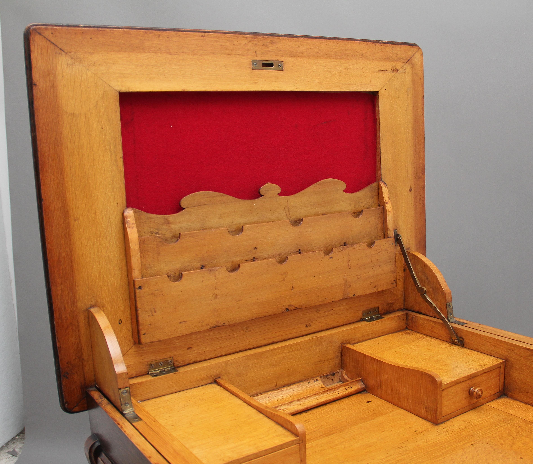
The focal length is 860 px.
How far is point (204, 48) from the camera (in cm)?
133.2
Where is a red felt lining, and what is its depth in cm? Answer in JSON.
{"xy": [243, 143], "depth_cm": 140.2}
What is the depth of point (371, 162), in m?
1.539
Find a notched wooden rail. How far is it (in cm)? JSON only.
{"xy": [252, 253], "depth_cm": 138.7}
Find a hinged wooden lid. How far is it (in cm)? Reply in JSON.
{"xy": [95, 146], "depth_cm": 127.3}
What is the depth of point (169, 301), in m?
1.301
